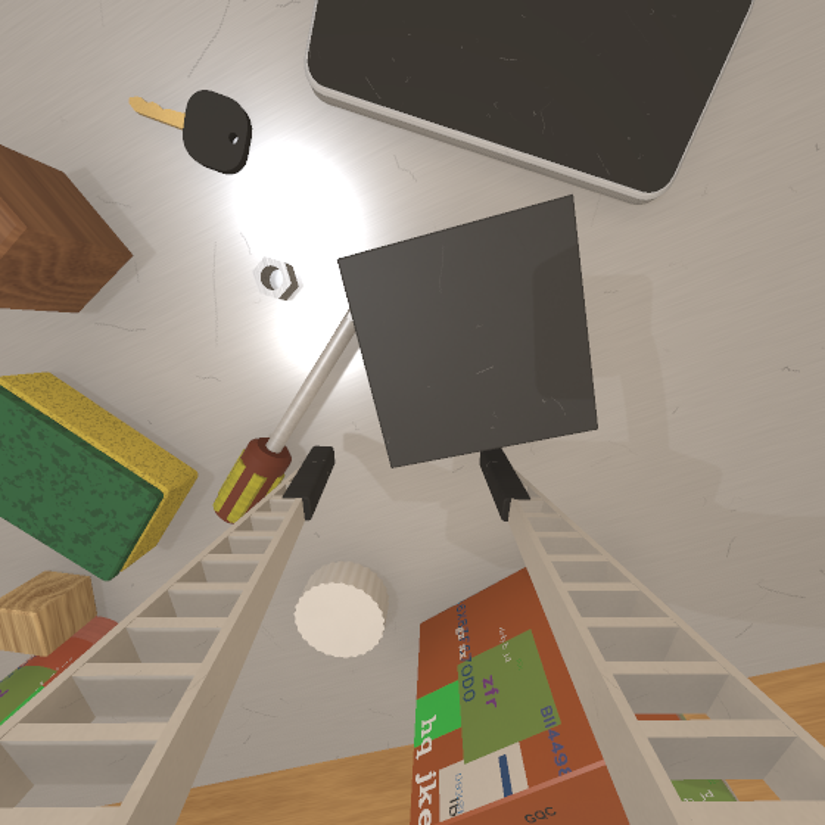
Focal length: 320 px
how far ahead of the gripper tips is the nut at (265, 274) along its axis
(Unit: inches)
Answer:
That'd be 1.2 inches.
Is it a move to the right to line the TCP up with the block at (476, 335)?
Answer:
Yep.
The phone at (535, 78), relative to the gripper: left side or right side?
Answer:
Easy: right.
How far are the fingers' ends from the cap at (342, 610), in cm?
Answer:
The cap at (342, 610) is 9.8 centimetres away.
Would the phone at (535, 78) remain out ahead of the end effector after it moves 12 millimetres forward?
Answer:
Yep.
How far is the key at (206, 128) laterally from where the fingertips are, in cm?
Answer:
I'd say 8.5 centimetres left.
